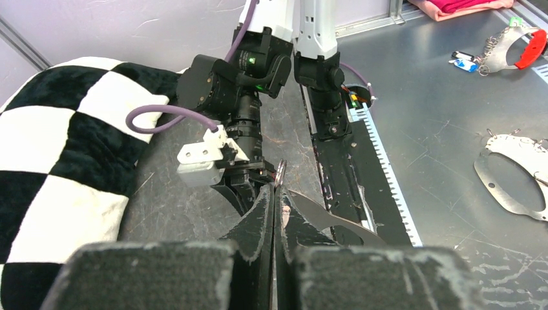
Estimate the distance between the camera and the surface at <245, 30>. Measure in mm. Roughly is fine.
~366 millimeters
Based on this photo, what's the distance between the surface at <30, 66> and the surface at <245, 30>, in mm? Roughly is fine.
~791 millimeters
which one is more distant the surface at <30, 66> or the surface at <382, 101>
the surface at <30, 66>
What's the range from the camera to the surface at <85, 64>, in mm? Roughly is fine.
~653 millimeters
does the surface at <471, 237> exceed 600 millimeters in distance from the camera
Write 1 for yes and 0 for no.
0
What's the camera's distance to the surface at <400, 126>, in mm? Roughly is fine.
~559 millimeters
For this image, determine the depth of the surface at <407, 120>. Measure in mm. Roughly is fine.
~564 millimeters
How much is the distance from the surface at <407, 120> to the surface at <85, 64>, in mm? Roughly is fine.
~737 millimeters
